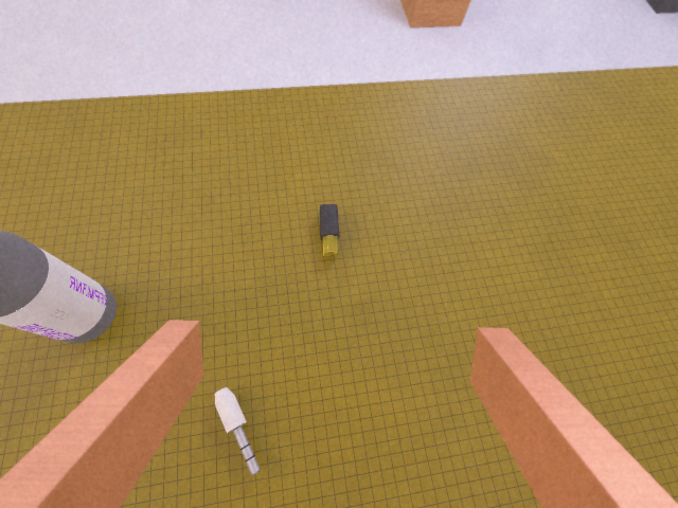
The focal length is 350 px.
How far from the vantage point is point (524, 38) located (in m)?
1.741

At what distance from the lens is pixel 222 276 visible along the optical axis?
0.279 metres

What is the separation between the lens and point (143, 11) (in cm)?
162.6

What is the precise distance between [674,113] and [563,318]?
0.299m

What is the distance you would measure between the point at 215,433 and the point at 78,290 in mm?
126

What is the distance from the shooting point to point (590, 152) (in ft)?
1.178

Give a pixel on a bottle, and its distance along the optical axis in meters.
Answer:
(50,294), 0.198 meters

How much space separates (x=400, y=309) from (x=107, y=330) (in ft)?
0.714

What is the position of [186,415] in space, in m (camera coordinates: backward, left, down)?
(-0.238, 0.102, 0.109)

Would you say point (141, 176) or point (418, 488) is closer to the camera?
point (418, 488)

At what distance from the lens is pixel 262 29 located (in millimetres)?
1634

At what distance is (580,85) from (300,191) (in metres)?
0.344

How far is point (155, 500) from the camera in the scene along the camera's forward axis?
0.219 m

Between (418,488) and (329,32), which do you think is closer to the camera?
(418,488)

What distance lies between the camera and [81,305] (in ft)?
0.733

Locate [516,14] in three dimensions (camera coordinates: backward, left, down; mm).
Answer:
(-1815, -908, -1228)

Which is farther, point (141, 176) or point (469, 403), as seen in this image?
point (141, 176)

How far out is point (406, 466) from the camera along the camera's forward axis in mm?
236

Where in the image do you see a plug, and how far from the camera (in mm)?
(329, 229), 288 mm
